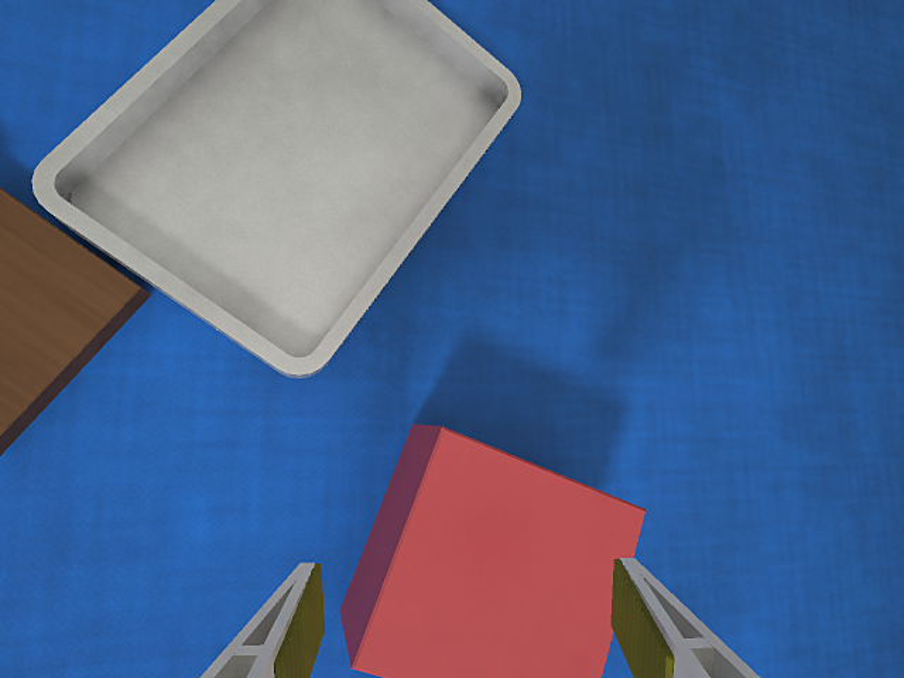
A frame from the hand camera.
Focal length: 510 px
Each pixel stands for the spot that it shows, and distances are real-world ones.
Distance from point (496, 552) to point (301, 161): 15 centimetres
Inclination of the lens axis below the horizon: 72°
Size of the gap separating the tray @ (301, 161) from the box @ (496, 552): 4 centimetres
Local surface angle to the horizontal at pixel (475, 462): 0°
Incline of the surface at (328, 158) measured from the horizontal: 0°
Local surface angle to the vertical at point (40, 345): 90°
